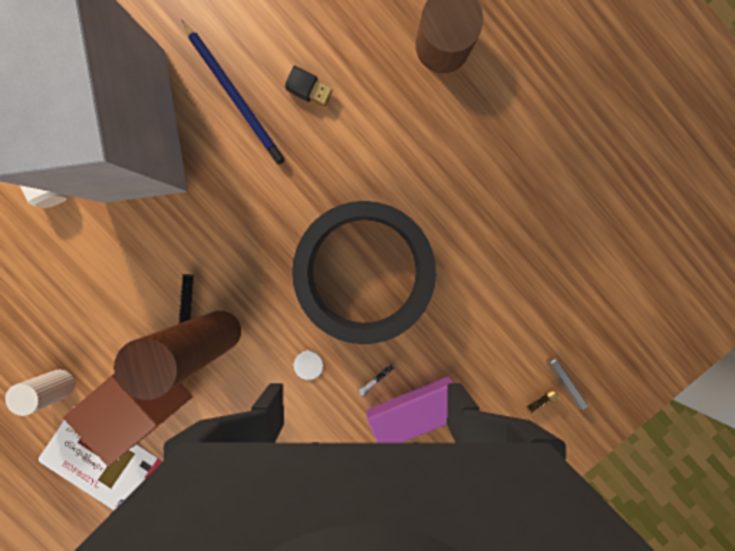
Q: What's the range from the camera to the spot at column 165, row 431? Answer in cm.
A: About 24.5 centimeters.
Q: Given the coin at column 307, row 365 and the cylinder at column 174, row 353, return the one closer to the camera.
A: The cylinder.
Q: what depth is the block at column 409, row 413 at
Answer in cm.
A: About 22.8 centimeters.
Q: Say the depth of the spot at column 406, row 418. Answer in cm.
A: About 22.9 centimeters.
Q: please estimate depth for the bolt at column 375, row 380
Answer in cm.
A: About 23.7 centimeters.
